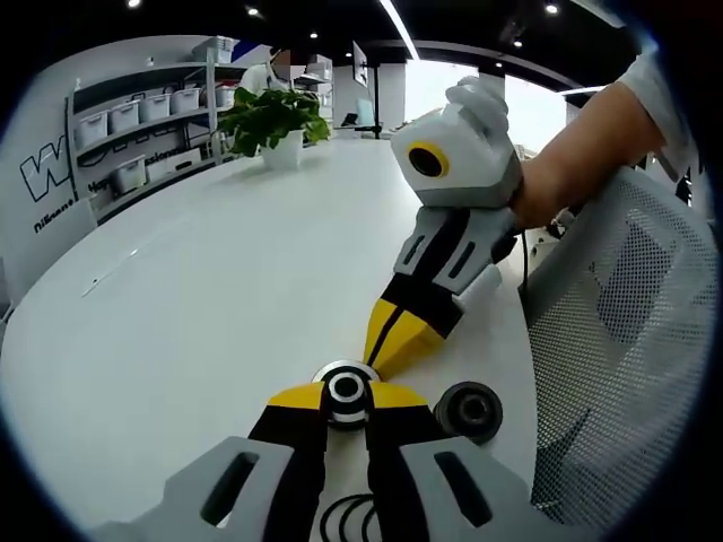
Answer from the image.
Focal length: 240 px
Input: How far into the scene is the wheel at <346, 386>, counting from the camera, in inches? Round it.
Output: 5
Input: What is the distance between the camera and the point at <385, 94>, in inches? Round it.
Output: 162
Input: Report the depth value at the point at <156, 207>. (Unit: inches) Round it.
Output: 20
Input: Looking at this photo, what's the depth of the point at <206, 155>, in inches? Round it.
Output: 81
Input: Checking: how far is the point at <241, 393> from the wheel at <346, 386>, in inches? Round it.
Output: 3
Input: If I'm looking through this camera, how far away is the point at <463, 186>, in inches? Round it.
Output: 5
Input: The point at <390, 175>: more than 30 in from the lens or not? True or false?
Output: False.
